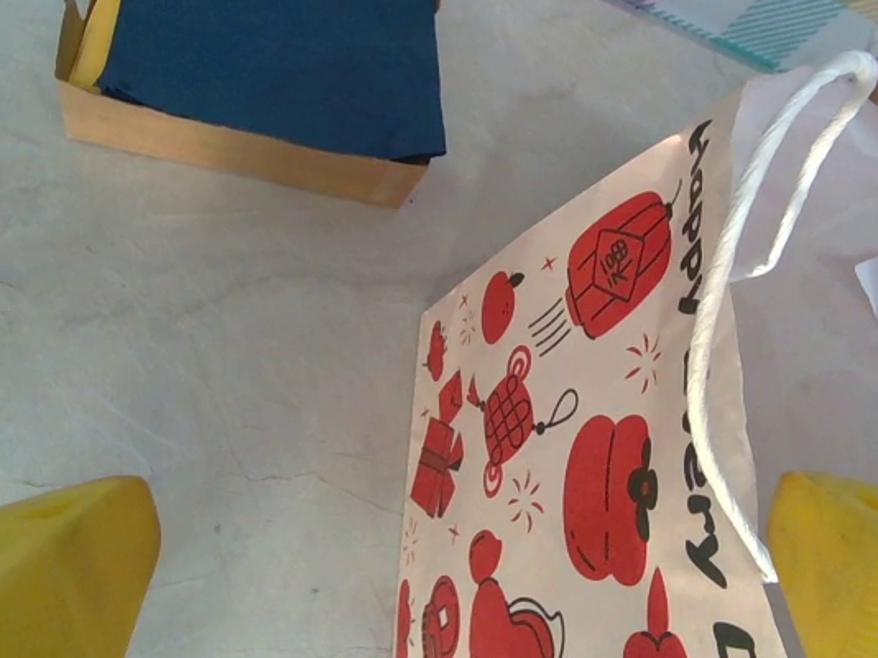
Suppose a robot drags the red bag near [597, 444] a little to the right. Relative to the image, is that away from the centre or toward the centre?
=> Away from the centre
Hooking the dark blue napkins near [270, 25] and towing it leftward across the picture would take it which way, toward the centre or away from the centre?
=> Away from the centre
